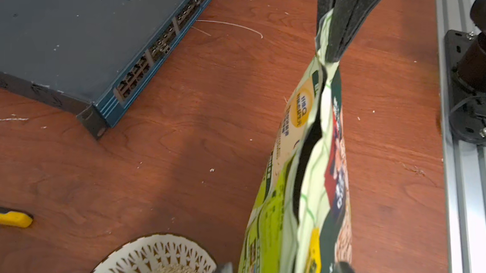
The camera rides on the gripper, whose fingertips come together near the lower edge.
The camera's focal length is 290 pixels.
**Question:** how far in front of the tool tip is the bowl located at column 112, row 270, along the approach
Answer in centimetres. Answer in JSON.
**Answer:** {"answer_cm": 9.0}

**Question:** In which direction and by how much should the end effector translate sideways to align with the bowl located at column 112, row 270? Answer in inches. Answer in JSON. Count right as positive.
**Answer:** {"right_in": -5.5}

